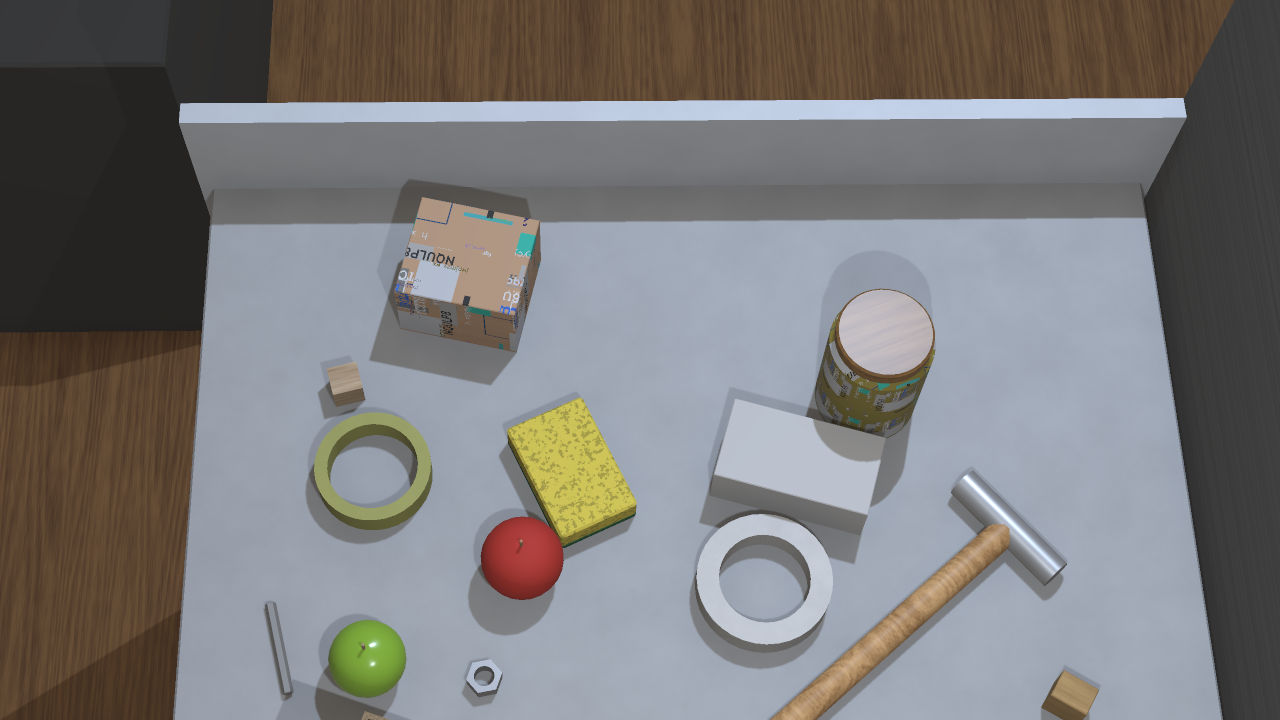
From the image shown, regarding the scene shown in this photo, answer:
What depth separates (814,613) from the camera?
162.8 centimetres

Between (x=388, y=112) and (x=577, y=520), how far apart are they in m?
0.389

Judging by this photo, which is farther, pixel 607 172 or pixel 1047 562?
pixel 607 172

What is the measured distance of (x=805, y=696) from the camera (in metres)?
1.598

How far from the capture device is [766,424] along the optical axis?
1.670 m

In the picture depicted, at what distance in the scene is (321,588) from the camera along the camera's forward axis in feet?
5.410

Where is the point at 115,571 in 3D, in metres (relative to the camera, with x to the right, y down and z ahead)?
(-0.691, 0.279, 2.619)

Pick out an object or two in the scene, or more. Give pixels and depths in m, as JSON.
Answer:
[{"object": "jar", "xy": [875, 362], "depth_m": 1.605}, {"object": "nut", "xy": [484, 667], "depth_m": 1.615}]

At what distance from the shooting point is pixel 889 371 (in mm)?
1602

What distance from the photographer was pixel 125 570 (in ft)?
8.594

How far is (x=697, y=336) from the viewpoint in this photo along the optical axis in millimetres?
1758

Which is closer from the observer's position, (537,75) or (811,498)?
(811,498)

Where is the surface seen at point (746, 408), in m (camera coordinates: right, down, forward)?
(0.090, 0.041, 1.675)

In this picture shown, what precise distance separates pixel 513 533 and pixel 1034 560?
434 mm

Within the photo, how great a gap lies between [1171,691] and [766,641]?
0.337 meters

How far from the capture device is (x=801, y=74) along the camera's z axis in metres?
2.980

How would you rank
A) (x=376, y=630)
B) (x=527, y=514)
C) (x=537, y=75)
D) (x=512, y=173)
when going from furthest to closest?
(x=537, y=75) > (x=512, y=173) > (x=527, y=514) > (x=376, y=630)

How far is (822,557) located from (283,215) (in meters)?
0.577
